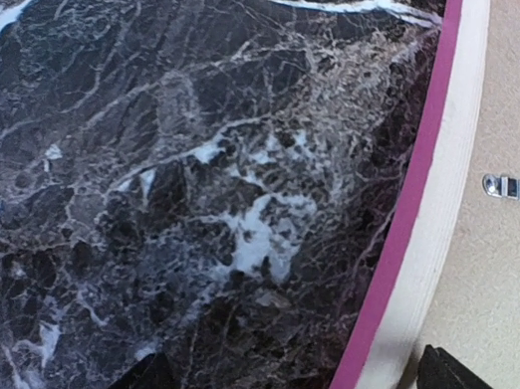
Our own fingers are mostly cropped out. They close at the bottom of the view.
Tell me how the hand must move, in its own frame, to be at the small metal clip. right 80 millimetres, then up 42 millimetres, then forward 46 millimetres
